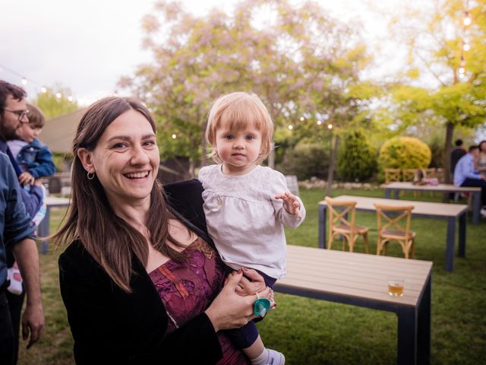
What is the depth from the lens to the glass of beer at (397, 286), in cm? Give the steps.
Edges: (395, 278), (395, 296)
True span across the view: about 12.4 cm
Apparent span = 296 - 278 = 18 px
Focal length: about 380 px
Depth = focal length * true span / apparent span = 380 * 12.4 / 18 = 261.8 cm
